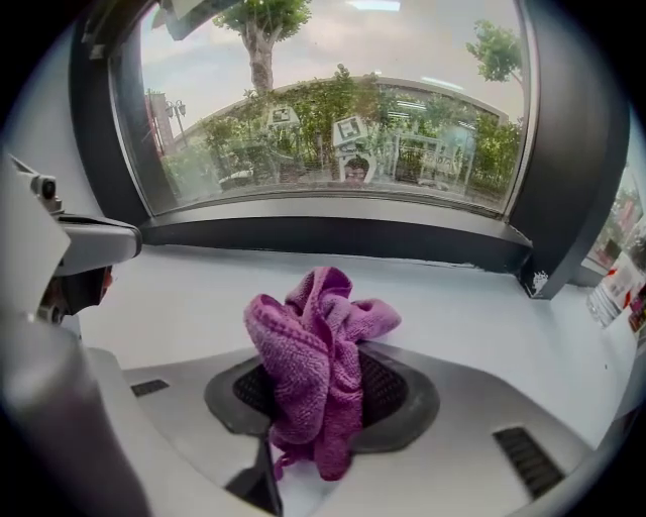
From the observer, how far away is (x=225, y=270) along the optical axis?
0.180 meters

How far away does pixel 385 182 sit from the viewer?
192 mm

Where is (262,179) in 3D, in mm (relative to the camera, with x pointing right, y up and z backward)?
(-102, 141, -228)

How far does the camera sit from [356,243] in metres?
0.163

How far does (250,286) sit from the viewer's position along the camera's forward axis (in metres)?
0.157

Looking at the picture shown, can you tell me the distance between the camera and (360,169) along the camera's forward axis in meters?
0.191

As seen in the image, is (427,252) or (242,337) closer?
(242,337)

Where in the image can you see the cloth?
(313,374)

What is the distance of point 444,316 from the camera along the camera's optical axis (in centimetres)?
11.3

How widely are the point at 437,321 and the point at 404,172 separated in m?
0.190

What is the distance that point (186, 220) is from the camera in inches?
7.78

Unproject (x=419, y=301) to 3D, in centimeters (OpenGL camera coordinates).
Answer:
(9.0, -3.6, -12.8)

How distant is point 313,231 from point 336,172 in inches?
4.26

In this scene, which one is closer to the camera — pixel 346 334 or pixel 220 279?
pixel 346 334

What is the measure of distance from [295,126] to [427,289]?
0.865 feet

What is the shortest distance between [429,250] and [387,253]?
0.156 ft

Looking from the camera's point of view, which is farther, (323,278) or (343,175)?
(343,175)

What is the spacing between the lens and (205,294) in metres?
0.152
